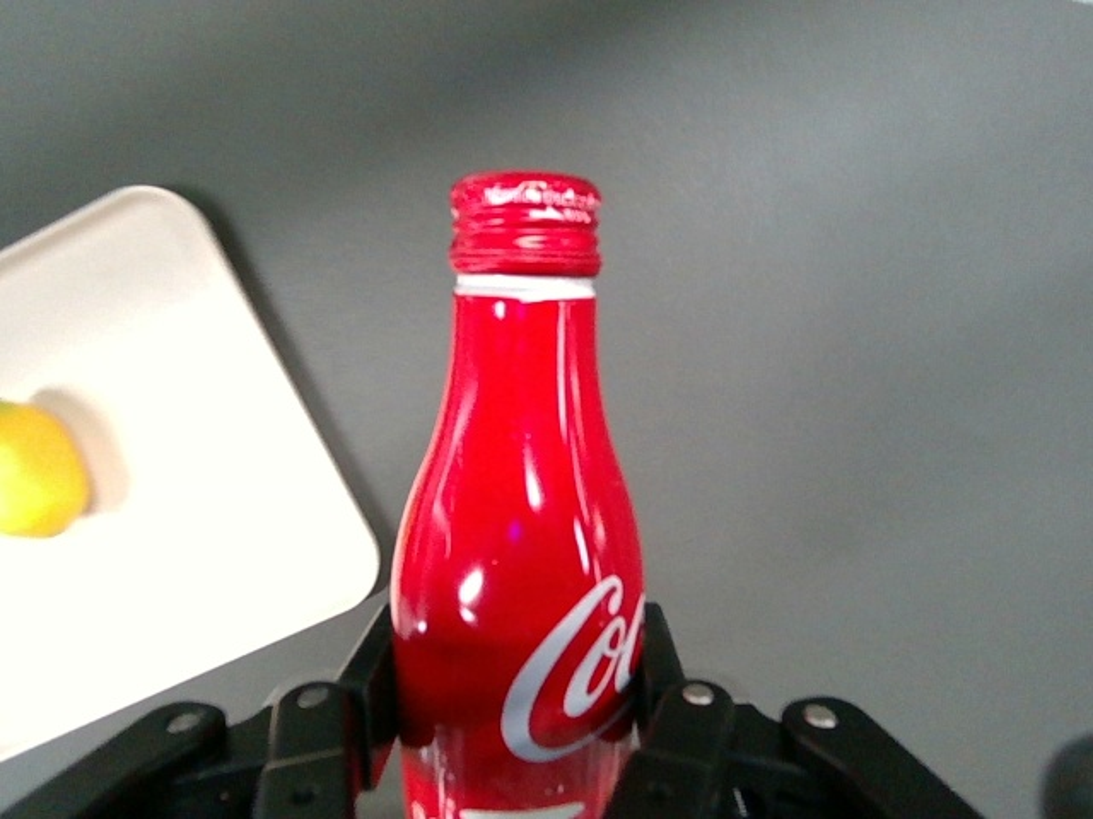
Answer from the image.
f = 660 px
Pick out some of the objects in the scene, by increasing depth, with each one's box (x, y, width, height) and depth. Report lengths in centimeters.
yellow lemon: [0, 401, 91, 136], 35.7 cm
white tray: [0, 188, 377, 571], 39.7 cm

